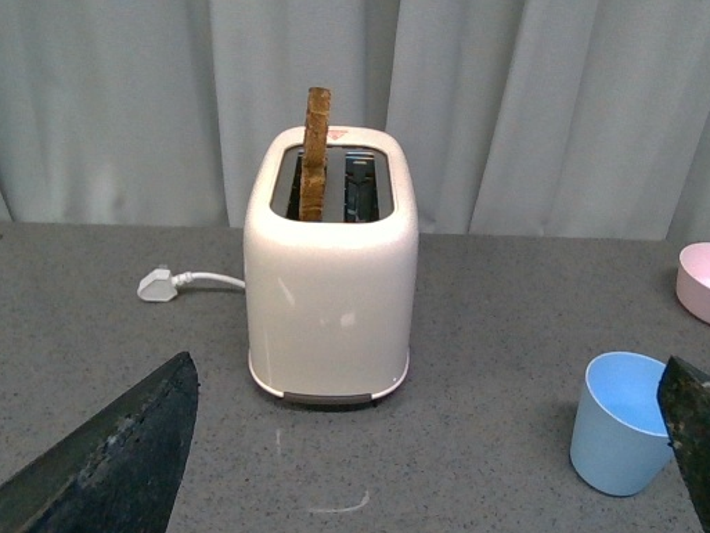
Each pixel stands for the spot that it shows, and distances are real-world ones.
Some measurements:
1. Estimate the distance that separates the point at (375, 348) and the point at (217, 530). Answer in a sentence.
The distance from the point at (375, 348) to the point at (217, 530) is 164mm.
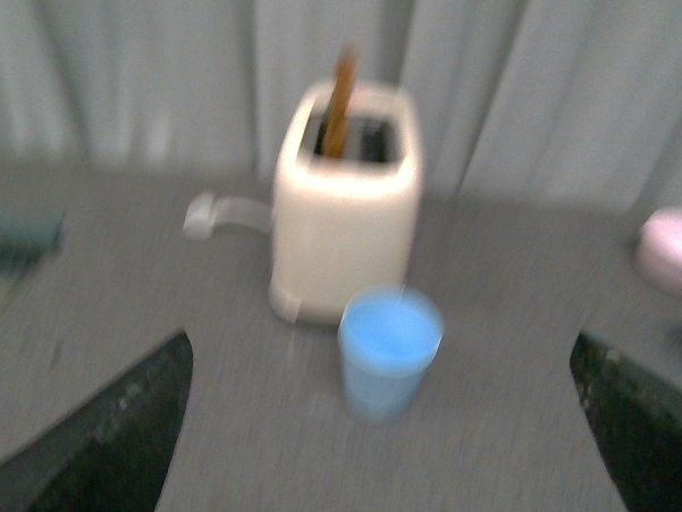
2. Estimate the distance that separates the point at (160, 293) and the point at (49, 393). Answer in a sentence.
The distance from the point at (160, 293) to the point at (49, 393) is 135mm.
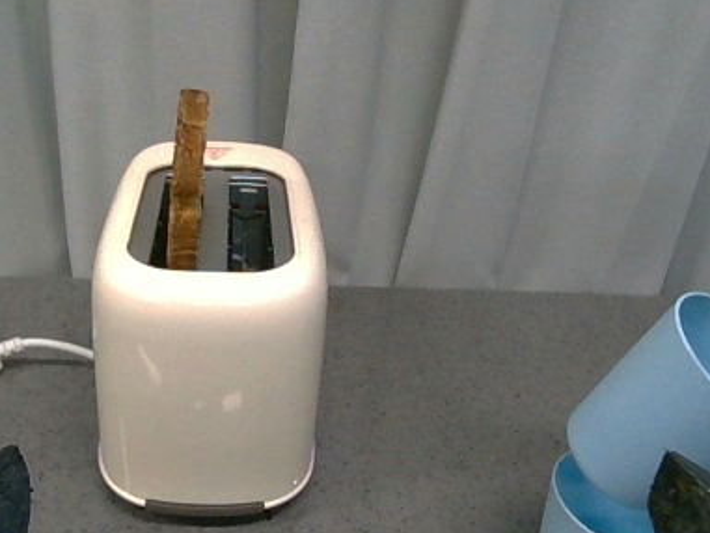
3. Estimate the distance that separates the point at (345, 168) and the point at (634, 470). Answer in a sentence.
The distance from the point at (345, 168) to the point at (634, 470) is 387mm.
